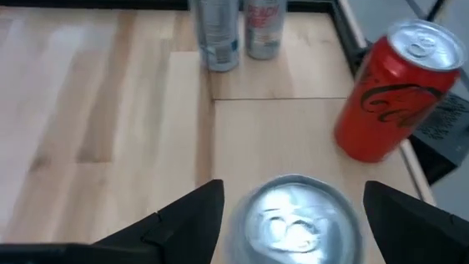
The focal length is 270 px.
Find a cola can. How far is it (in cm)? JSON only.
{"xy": [396, 89], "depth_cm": 18.9}
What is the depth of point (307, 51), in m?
0.43
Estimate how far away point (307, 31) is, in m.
0.45
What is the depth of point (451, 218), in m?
0.07
